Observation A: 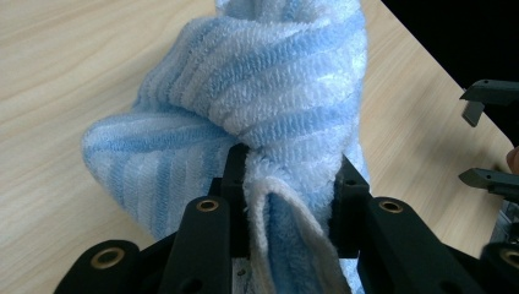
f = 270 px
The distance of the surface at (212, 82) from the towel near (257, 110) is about 0.9 inches.
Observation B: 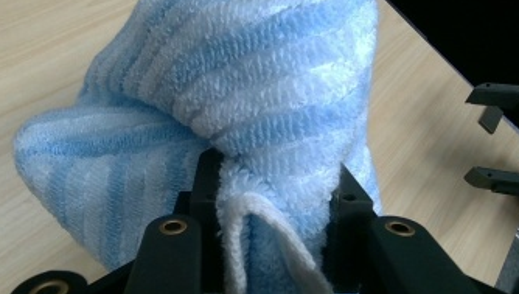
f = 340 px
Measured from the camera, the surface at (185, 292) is 2.2 inches away.
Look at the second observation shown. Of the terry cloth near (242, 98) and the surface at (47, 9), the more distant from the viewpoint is the surface at (47, 9).
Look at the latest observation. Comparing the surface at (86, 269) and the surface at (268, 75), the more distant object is the surface at (86, 269).
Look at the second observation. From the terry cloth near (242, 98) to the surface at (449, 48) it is 21.2 inches.
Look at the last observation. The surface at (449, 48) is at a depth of 20.6 inches.
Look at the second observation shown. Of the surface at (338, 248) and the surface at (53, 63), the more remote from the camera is the surface at (53, 63).
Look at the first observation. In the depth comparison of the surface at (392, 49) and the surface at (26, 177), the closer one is the surface at (26, 177).
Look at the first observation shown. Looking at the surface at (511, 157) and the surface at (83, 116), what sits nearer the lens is the surface at (83, 116).
